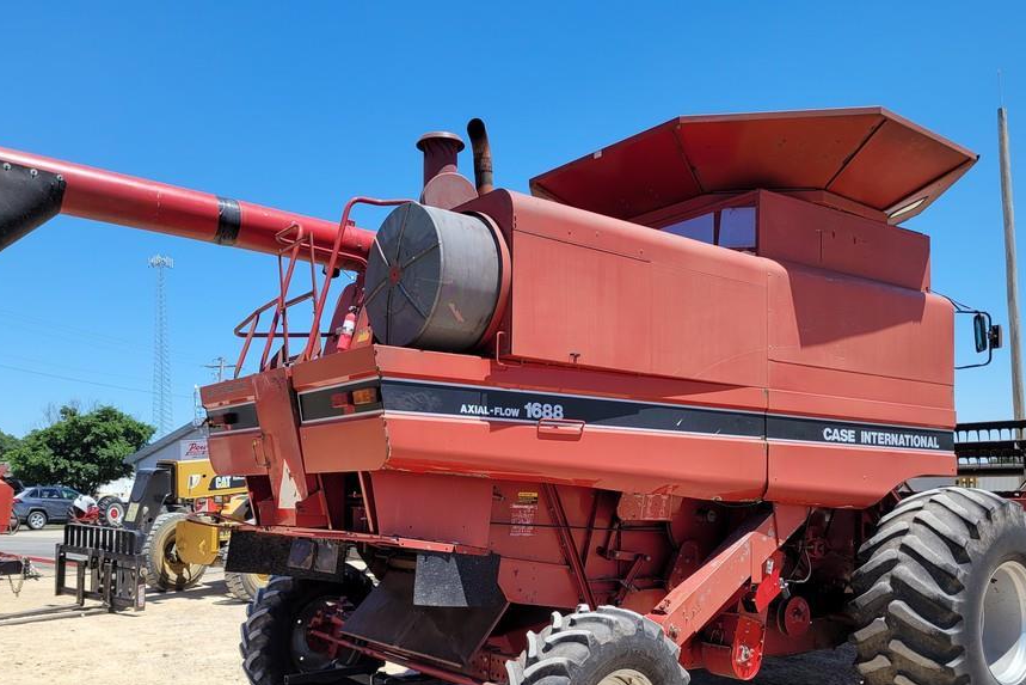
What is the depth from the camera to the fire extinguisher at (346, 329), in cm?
556.1
